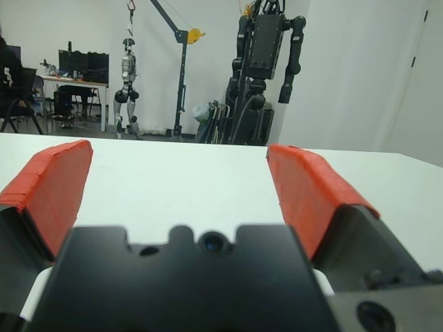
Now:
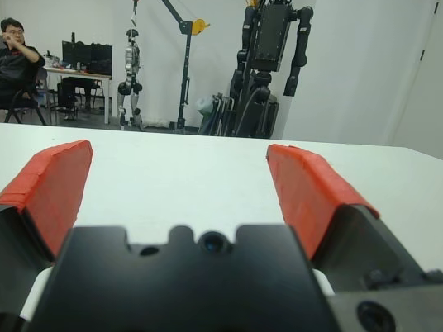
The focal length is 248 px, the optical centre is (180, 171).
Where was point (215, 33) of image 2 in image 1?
[210, 42]
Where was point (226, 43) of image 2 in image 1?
[221, 52]
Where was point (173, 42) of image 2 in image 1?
[169, 51]
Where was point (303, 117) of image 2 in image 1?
[298, 124]
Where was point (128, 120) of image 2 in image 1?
[125, 127]
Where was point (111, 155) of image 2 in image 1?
[108, 162]
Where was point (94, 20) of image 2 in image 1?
[91, 29]
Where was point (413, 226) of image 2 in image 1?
[409, 230]
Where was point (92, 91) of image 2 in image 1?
[89, 99]
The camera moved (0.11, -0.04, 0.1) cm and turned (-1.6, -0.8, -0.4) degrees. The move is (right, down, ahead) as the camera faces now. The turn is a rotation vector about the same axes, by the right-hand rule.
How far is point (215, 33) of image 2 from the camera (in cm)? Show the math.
In image 1: (210, 42)
Lens distortion: small
With the camera's turn undone = (210, 42) rotated by (1.6, 0.8, 0.4) degrees = (215, 33)
Shift in x = 215 - 215 = 0 px, too small to triangulate
Depth ≈ 296.7 cm
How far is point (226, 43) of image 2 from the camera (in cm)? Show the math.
In image 1: (221, 52)
Lens distortion: small
With the camera's turn undone = (221, 52) rotated by (1.6, 0.8, 0.4) degrees = (226, 43)
Shift in x = 226 - 226 = 0 px, too small to triangulate
Depth ≈ 300.6 cm
